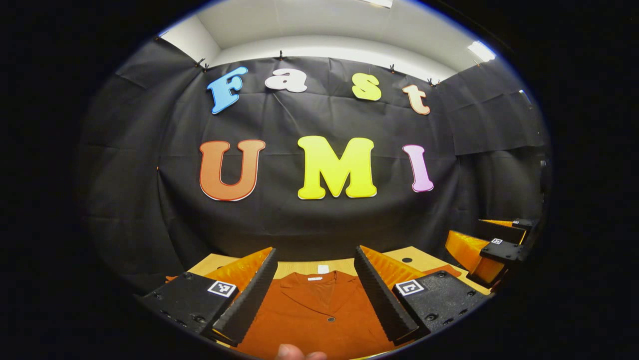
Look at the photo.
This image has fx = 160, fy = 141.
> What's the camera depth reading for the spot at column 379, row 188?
about 26.6 inches
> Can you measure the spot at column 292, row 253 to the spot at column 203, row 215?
about 18.3 inches
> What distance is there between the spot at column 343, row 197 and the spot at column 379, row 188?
about 6.9 inches
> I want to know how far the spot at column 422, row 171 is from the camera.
about 27.7 inches
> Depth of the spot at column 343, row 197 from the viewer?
about 26.2 inches
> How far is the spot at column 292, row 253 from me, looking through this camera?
about 25.5 inches
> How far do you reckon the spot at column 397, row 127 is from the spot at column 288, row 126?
about 21.4 inches
